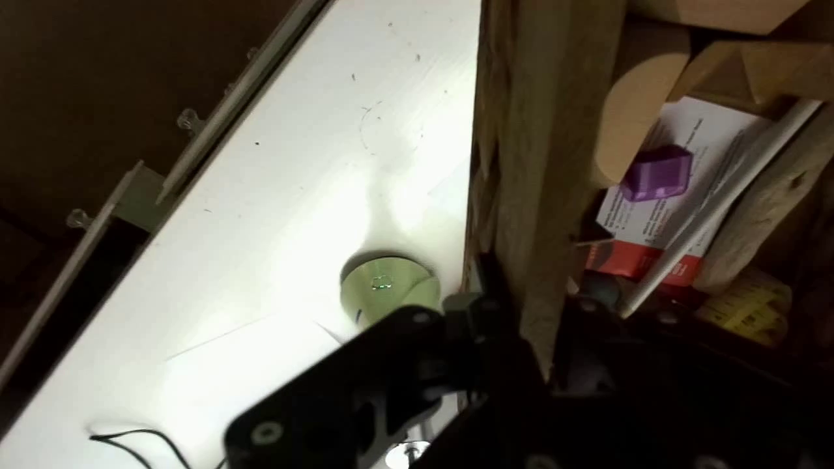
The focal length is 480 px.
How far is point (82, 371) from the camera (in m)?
0.72
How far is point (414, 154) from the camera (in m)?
0.58
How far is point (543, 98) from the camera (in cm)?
10.0
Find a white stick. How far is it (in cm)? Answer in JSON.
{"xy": [774, 137], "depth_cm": 20.7}
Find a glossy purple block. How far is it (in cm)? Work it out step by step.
Location: (655, 180)
Edge pixels: (624, 177), (690, 168)
Apparent span = √((690 − 624)² + (177 − 168)²) = 67 px
Physical span ≈ 2.8 cm
Depth = focal length × physical span / apparent span = 480 × 2.8 / 67 = 20.1 cm
